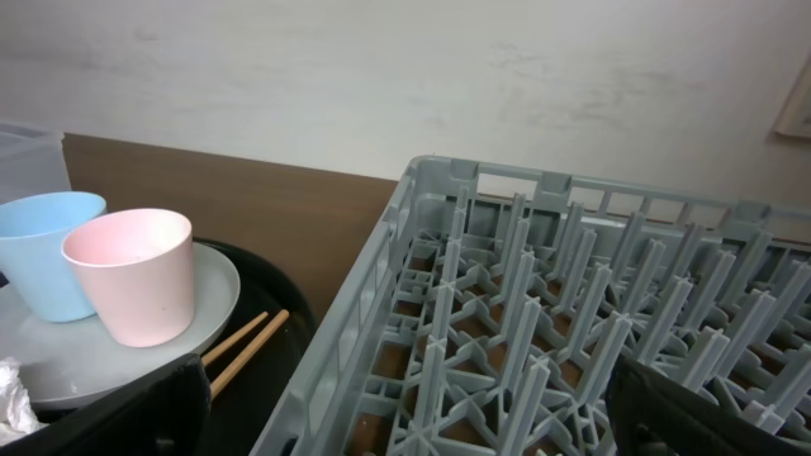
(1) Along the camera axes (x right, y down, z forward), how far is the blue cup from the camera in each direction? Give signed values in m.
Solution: [-0.287, -0.008, 0.324]
